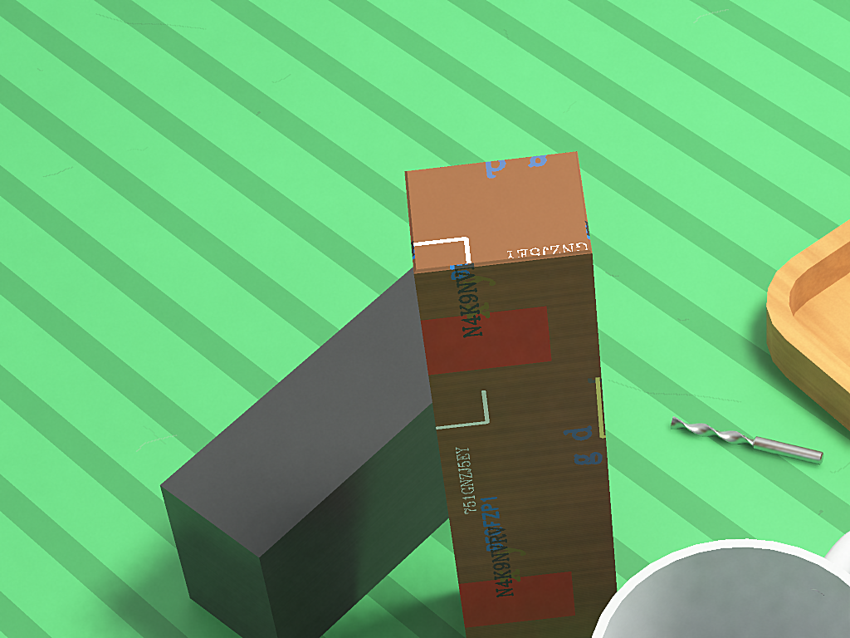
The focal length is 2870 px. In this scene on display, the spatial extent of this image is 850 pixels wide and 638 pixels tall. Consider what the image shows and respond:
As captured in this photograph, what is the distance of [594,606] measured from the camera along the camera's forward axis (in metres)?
0.904

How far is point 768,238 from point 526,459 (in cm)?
23.5

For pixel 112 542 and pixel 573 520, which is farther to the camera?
pixel 112 542

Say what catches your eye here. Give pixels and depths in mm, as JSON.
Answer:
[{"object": "box", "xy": [516, 390], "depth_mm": 822}]

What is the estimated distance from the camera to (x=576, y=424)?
0.835m

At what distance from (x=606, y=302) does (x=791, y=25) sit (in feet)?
0.518

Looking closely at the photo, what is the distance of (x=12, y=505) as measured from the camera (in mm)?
1000

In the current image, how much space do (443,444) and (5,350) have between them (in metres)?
0.264

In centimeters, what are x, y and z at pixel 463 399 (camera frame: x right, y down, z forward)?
(1.1, 2.3, 82.3)

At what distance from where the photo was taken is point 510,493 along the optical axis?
0.858 metres

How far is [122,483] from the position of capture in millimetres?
1002

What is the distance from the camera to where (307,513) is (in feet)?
2.975

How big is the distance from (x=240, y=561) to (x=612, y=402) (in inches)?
6.40

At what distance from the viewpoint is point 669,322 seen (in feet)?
3.368

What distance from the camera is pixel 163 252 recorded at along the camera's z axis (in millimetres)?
1072

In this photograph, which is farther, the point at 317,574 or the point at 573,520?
the point at 317,574

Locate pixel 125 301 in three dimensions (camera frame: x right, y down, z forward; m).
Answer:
(-0.110, -0.007, 1.058)

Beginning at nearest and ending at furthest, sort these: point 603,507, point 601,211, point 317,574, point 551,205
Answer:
point 551,205 < point 603,507 < point 317,574 < point 601,211
